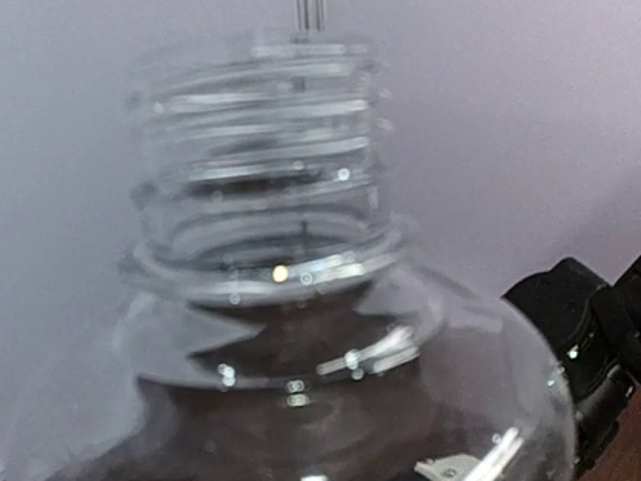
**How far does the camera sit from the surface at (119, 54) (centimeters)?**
Maybe 60.1 centimeters.

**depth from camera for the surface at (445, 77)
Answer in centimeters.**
Around 77.2 centimeters.

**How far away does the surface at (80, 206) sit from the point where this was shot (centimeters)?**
59.7 centimeters or so.

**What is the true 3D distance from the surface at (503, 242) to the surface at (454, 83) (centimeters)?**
The distance is about 26.4 centimeters.

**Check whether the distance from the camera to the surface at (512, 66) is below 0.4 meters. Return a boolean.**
false

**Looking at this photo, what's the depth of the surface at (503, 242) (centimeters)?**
Close to 80.6 centimeters.

